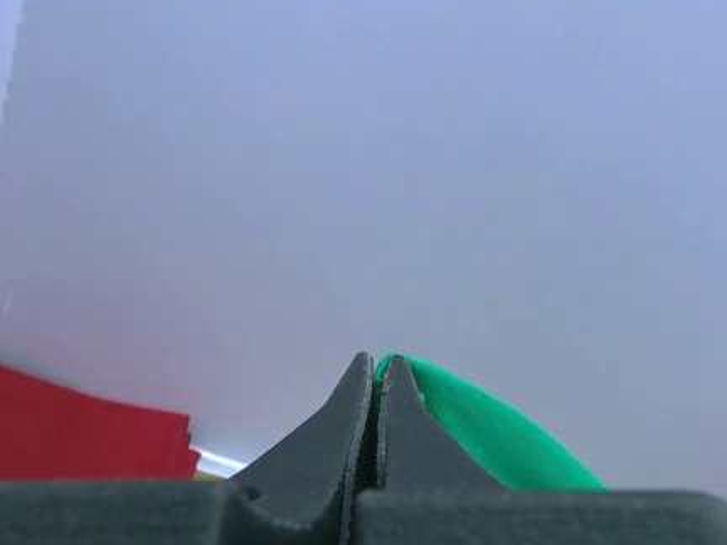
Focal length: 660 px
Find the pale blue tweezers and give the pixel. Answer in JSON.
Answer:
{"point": null}
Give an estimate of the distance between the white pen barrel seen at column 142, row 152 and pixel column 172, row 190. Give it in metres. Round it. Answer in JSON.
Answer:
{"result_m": null}
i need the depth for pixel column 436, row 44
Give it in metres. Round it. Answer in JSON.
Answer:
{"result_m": 0.59}
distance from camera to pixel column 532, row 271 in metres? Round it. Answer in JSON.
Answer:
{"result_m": 0.70}
